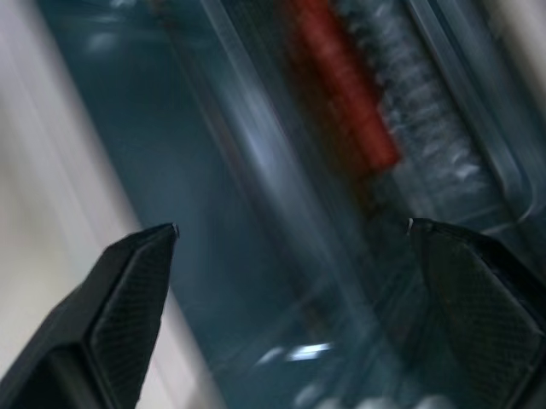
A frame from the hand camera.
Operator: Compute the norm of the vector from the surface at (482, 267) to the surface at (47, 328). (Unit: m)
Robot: 0.084
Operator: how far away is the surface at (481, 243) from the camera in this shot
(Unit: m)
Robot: 0.075
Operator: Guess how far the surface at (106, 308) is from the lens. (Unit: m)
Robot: 0.061
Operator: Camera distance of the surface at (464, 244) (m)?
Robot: 0.075
